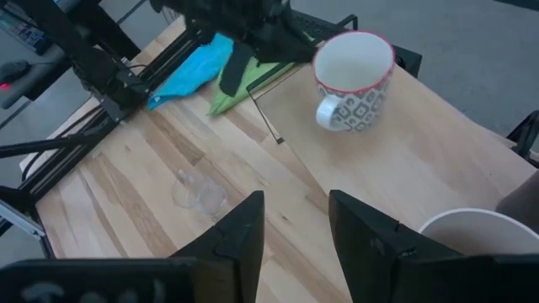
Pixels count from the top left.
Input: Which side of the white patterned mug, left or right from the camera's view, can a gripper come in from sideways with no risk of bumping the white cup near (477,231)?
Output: left
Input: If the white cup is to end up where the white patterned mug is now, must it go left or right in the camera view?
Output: left
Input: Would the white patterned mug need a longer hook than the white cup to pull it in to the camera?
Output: yes
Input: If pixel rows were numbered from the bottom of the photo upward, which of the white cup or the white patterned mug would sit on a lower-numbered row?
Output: the white cup
